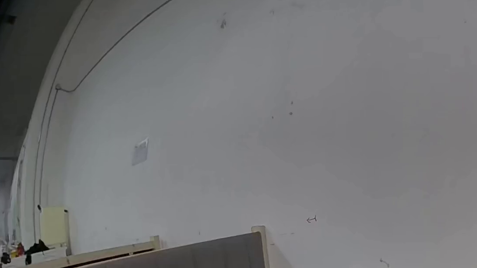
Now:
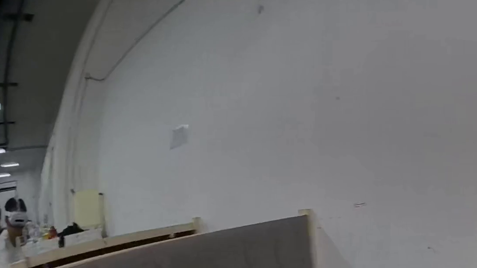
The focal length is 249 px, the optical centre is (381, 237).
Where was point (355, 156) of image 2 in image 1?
[306, 172]
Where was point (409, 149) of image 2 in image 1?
[359, 163]
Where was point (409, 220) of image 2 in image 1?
[360, 233]
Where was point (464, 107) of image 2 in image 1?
[414, 118]
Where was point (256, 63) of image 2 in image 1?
[214, 78]
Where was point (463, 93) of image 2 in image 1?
[413, 105]
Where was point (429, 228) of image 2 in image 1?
[381, 241]
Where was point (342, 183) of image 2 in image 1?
[294, 199]
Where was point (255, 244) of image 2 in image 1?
[205, 261]
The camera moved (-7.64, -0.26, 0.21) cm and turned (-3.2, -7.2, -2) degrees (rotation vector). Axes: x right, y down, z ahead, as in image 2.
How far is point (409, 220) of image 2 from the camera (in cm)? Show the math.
Same point in image 1: (360, 233)
Lens distortion: small
With the camera's turn undone = (360, 233) rotated by (3.2, 7.2, 2) degrees = (392, 219)
Parallax in x = 392 − 409 = -17 px
Pixels from centre = 392 − 381 = 11 px
Depth = (focal length × move right − pixels from centre × move ahead) ÷ parallax = (249 × (-7.64) − 11 × 0.21) ÷ (-17) = (-1902.36 − 2.31) ÷ (-17) = -1904.67 ÷ (-17) = 112.0 cm
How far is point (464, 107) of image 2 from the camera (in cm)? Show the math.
Same point in image 1: (414, 118)
Lens distortion: too large to triangulate
Estimated depth ≈ 99.7 cm
